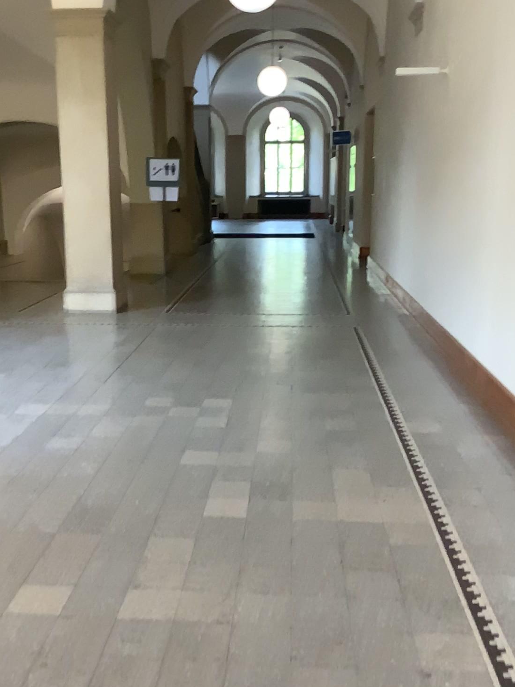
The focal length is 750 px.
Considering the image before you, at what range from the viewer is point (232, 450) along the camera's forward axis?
4.26m

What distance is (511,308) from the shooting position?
14.5ft

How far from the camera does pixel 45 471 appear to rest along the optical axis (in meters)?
3.94

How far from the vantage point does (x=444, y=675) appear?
2375 mm

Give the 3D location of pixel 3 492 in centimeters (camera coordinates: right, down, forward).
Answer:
(-125, 73, 368)

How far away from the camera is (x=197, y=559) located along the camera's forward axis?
3.07 m

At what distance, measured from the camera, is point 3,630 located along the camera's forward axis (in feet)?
8.42

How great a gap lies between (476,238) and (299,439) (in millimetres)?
1813

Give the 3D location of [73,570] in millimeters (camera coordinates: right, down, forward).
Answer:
(-725, 892, 2978)

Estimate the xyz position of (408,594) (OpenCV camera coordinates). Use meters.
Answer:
(0.56, 0.92, 2.83)

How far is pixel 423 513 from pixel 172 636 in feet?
4.67

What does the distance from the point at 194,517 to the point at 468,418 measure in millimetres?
2107

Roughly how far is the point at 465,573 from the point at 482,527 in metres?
0.44

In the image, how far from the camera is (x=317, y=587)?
2870mm

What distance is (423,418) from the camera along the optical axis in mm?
4808

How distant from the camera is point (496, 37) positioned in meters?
4.54
